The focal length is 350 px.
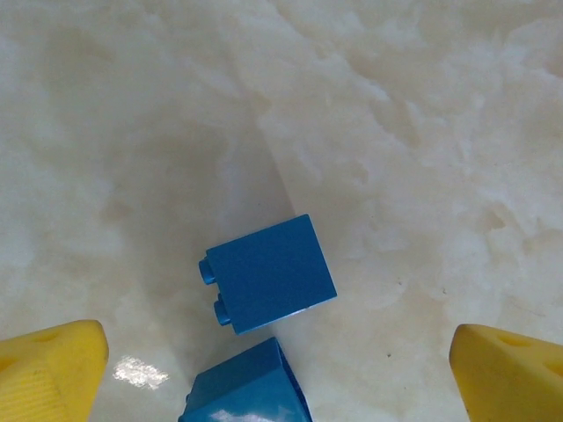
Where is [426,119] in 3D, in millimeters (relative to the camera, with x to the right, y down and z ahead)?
(70, -44, 160)

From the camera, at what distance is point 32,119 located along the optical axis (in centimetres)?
14.7

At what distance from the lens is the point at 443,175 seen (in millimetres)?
160

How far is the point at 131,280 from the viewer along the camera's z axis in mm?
148

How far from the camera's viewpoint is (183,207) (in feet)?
0.494

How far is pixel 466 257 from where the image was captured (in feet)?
0.523

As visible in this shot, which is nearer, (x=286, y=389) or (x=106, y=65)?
(x=286, y=389)

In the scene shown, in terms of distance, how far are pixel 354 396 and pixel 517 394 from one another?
0.096 metres

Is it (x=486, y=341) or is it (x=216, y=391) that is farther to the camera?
(x=216, y=391)

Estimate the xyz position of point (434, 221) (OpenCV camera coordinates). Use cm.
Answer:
(7.3, 0.4, 15.9)

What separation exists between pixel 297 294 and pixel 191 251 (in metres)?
0.054

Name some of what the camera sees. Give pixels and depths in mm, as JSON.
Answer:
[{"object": "pale table", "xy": [422, 131], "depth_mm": 159}, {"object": "blue brick", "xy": [268, 274], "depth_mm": 121}]

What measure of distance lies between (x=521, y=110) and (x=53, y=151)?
21.5 cm

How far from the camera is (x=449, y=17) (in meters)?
0.162

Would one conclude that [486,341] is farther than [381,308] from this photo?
No

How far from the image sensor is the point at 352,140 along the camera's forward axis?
15.7cm

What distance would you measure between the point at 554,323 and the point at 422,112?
11.8 centimetres

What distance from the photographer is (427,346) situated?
0.514ft
